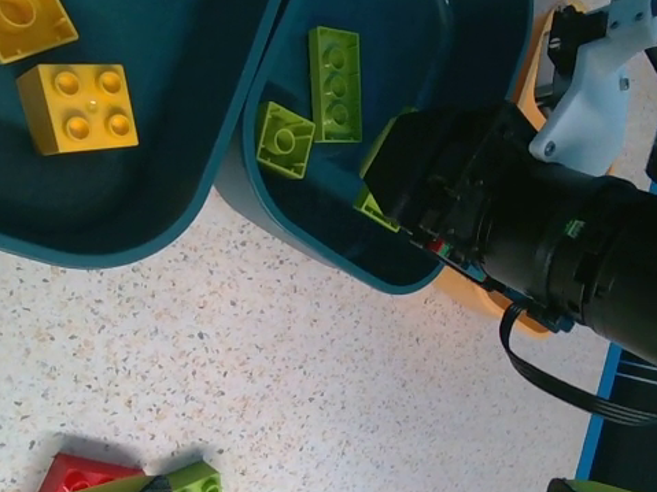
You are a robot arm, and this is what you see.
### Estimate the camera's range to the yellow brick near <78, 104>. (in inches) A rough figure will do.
8

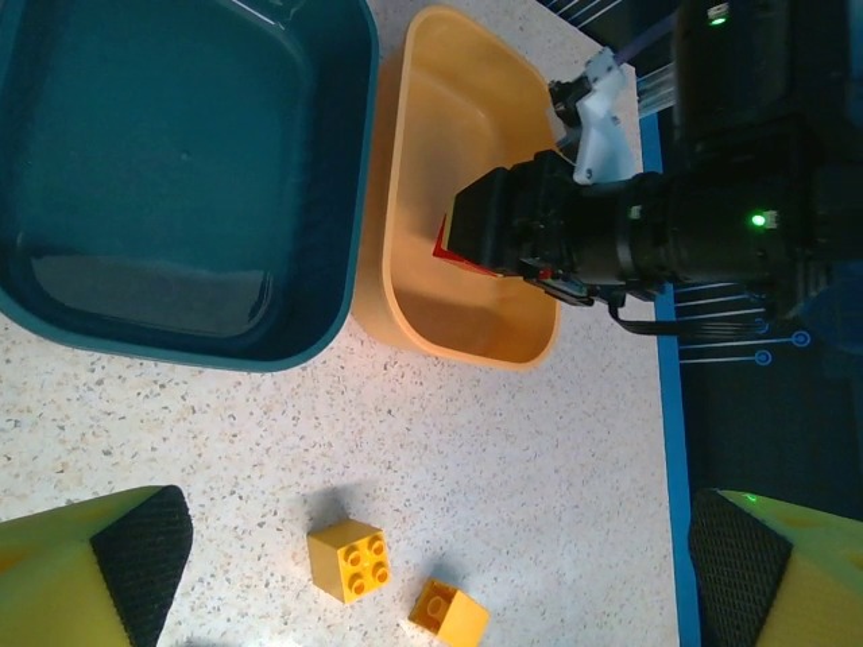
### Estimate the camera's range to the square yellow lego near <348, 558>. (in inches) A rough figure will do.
11

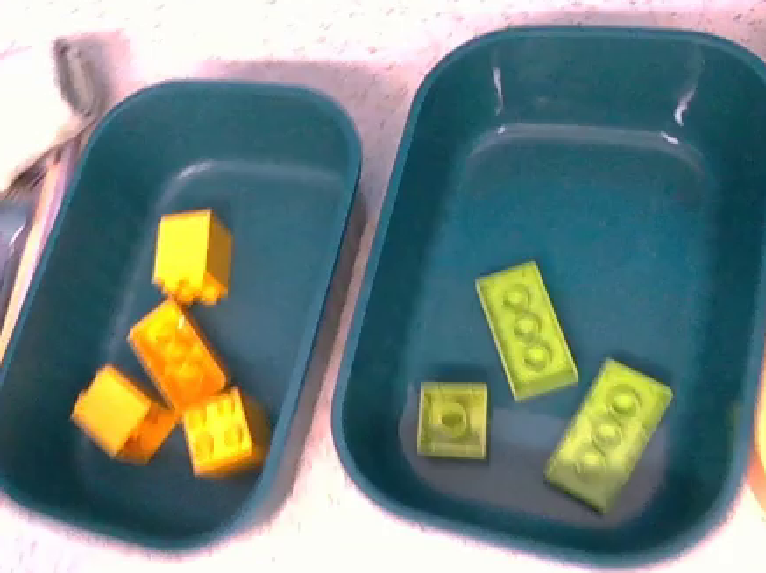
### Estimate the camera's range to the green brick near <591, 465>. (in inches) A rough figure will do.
12

